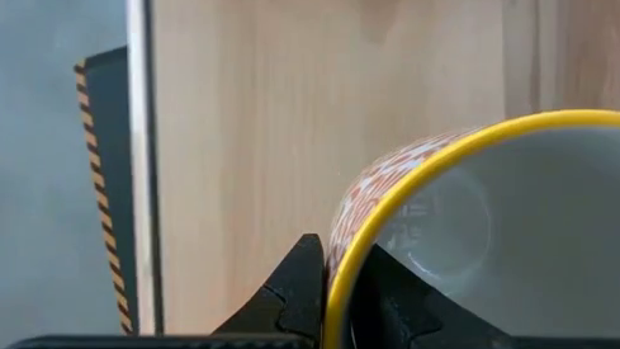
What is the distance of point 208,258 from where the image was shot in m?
0.241

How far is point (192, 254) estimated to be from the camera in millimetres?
243

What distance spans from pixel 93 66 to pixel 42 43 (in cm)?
22.1

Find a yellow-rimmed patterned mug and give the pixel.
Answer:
(502, 244)

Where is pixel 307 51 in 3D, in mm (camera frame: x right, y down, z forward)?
(-2, -68, 228)

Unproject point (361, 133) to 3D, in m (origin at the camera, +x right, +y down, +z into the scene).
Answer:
(0.028, -0.022, 0.221)

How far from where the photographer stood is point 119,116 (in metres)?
1.263

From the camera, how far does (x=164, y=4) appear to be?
0.246 meters

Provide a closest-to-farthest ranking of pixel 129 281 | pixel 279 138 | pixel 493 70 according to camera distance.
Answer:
pixel 493 70, pixel 279 138, pixel 129 281

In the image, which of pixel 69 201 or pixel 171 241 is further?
pixel 69 201

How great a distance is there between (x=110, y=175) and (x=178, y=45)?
1169 millimetres

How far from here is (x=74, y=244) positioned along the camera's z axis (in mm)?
1318

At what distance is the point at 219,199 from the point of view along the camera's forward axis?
239 mm

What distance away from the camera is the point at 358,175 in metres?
0.221

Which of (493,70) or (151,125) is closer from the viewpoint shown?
(493,70)

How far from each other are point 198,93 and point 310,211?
9.5cm

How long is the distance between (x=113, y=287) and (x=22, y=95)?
713mm

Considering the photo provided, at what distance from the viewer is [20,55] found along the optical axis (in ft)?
4.439
